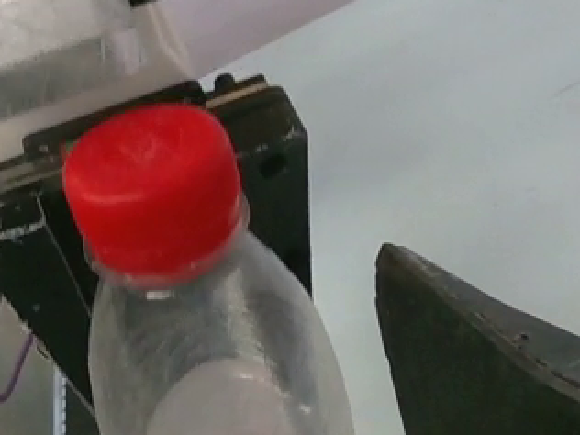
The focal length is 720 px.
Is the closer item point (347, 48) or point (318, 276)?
point (318, 276)

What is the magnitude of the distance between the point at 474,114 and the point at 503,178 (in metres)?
0.076

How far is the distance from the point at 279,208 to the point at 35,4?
89 millimetres

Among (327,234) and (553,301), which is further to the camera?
(327,234)

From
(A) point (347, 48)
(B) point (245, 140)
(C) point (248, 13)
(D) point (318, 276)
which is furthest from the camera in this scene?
(C) point (248, 13)

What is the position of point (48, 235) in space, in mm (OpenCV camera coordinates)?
(-62, 5, 178)

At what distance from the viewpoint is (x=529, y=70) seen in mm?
622

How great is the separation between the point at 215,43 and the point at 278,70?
123 millimetres

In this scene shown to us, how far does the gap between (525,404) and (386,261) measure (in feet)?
0.194

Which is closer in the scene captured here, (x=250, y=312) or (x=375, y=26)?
(x=250, y=312)

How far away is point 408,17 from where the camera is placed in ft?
2.383

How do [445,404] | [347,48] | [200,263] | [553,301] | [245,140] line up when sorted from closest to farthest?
[445,404] → [200,263] → [245,140] → [553,301] → [347,48]

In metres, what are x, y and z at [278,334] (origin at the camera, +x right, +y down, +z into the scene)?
(-0.003, 0.024, 0.148)

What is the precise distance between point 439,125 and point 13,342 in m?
0.428

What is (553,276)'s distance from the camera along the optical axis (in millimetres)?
500

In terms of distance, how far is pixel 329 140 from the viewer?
0.659 meters

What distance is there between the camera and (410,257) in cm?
13.5

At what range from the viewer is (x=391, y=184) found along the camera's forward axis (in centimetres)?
60.0

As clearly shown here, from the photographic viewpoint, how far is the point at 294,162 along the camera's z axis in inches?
7.44

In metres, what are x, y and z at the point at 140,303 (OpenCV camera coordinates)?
(-0.030, 0.017, 0.142)

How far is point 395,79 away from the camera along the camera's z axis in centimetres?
67.8

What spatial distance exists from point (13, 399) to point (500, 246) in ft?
1.363

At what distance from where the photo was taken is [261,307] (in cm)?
14.6
